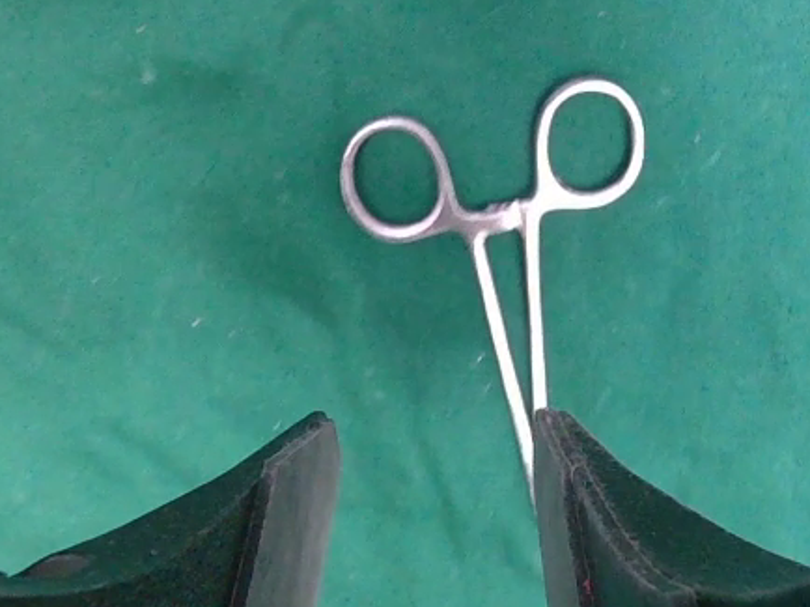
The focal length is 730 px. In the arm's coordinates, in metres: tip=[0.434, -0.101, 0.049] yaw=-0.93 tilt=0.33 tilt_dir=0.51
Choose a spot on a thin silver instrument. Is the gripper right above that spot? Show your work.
Thin silver instrument: pixel (523, 213)
Where the gripper would land: (433, 352)
Error right in the picture ~ 0.020 m
Error up in the picture ~ 0.035 m
Picture right, in the arm's axes = (cos(yaw), sin(yaw)) = (cos(-0.93), sin(-0.93)) = (0.598, -0.802)
Picture up, in the arm's axes = (-sin(yaw), cos(yaw)) = (0.802, 0.598)
Move = error right * picture right + error up * picture up = 0.020 * (0.598, -0.802) + 0.035 * (0.802, 0.598) = (0.040, 0.005) m
Target = tip + move = (0.434, -0.101) + (0.040, 0.005) = (0.474, -0.096) m
Distance to move = sqrt(0.040**2 + 0.005**2) = 0.040 m
Lined up (within 0.02 m)? 0.040 >= 0.02, so no
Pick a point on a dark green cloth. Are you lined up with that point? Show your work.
Dark green cloth: pixel (124, 73)
Where the gripper would land: (433, 352)
Error right in the picture ~ -0.057 m
Error up in the picture ~ 0.065 m
Picture right, in the arm's axes = (cos(yaw), sin(yaw)) = (cos(-0.93), sin(-0.93)) = (0.598, -0.802)
Picture up, in the arm's axes = (-sin(yaw), cos(yaw)) = (0.802, 0.598)
Move = error right * picture right + error up * picture up = -0.057 * (0.598, -0.802) + 0.065 * (0.802, 0.598) = (0.018, 0.085) m
Target = tip + move = (0.434, -0.101) + (0.018, 0.085) = (0.452, -0.016) m
Distance to move = sqrt(0.018**2 + 0.085**2) = 0.087 m
Lined up (within 0.02 m)? 0.087 >= 0.02, so no
